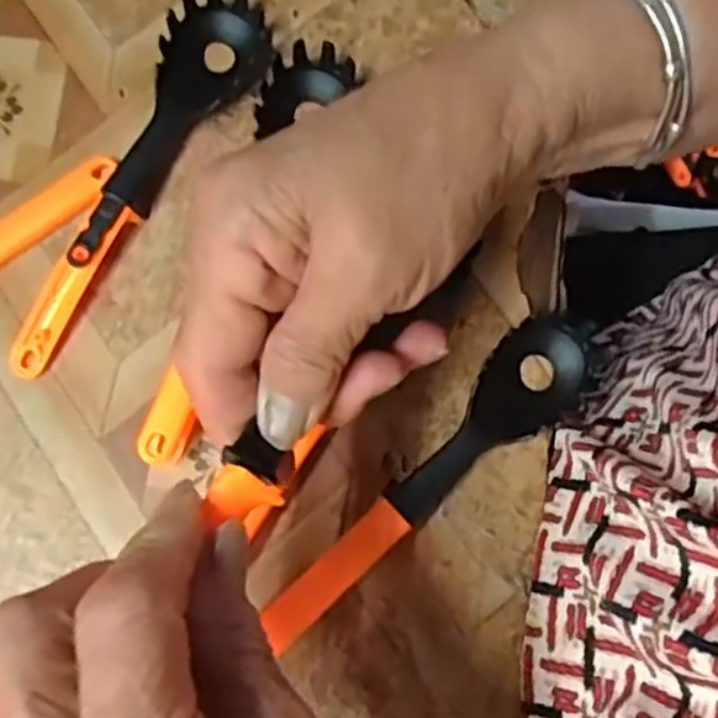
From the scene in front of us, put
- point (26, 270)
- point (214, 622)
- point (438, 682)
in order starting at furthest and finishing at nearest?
1. point (26, 270)
2. point (438, 682)
3. point (214, 622)

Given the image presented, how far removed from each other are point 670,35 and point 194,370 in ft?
0.54

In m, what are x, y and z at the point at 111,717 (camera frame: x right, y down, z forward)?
(-0.047, 0.068, 0.156)

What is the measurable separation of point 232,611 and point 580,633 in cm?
14.0

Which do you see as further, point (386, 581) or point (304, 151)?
point (386, 581)

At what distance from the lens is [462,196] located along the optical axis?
0.21 metres

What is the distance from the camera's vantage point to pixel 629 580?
0.26 m

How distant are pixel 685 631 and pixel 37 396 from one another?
23.7 cm

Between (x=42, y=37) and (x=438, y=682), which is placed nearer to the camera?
(x=438, y=682)

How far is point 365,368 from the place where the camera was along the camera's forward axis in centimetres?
24.1

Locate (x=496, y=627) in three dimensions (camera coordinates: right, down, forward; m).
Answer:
(0.050, 0.097, 0.302)

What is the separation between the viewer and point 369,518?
29.6 cm

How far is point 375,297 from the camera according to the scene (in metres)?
0.21

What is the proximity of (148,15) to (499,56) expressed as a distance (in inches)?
7.32

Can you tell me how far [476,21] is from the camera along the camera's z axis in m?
0.35

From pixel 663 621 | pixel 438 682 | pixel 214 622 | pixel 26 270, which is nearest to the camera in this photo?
pixel 214 622

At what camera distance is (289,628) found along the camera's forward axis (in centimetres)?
28.5

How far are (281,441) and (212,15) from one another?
198 millimetres

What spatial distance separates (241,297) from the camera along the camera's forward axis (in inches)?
8.42

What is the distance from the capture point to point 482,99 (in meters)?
0.21

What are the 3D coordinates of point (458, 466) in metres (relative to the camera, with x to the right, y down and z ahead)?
(0.037, 0.040, 0.305)

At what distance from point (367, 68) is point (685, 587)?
233mm
